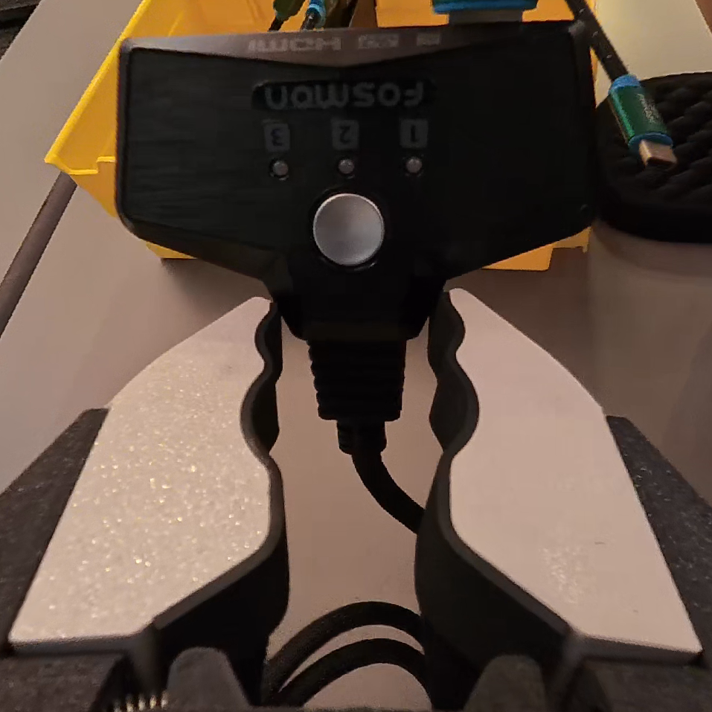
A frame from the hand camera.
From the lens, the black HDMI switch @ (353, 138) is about 0.11 meters away.
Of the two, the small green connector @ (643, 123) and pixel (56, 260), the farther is pixel (56, 260).
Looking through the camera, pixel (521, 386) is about 0.10 meters away.
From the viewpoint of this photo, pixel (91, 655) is 0.06 meters away.
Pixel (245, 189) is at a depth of 0.12 meters.
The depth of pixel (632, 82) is 0.23 meters.
